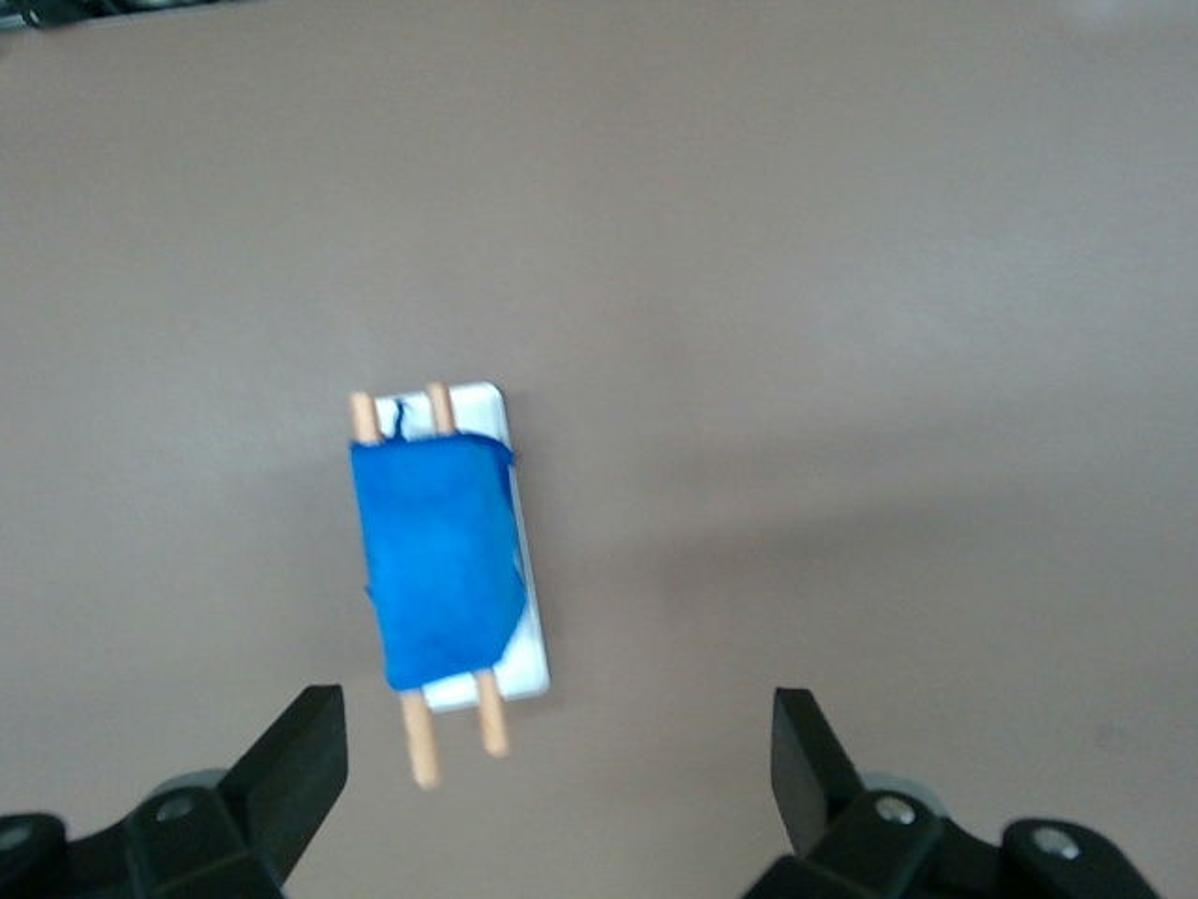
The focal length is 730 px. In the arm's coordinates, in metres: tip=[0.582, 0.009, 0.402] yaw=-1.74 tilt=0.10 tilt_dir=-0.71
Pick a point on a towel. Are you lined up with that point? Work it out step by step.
Towel: at (438, 559)
Spot straight below the gripper: (566, 537)
Error right in the image ≈ -0.076 m
Error up in the image ≈ 0.002 m
Image right, in the arm's axes = (cos(yaw), sin(yaw)) = (cos(-1.74), sin(-1.74)) = (-0.168, -0.986)
Image up, in the arm's axes = (-sin(yaw), cos(yaw)) = (0.986, -0.168)
Move = error right * image right + error up * image up = -0.076 * (-0.168, -0.986) + 0.002 * (0.986, -0.168) = (0.015, 0.075) m
Target = tip + move = (0.582, 0.009) + (0.015, 0.075) = (0.597, 0.084) m
Length of the move = sqrt(0.015^2 + 0.075^2) = 0.076 m
Lined up (within 0.02 m)? 0.076 >= 0.02, so no
